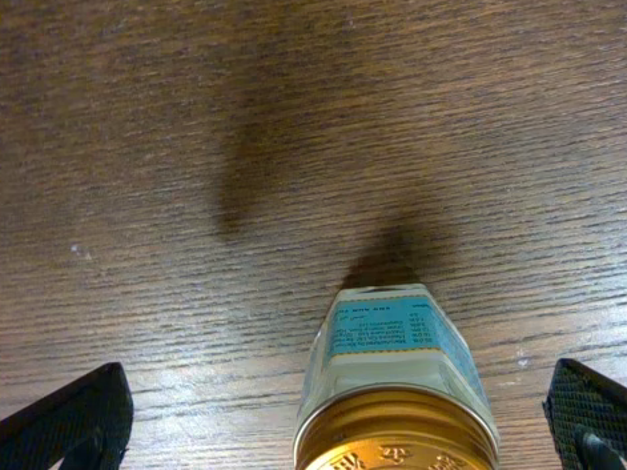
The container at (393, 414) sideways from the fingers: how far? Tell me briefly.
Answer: It's 1.0 centimetres to the right.
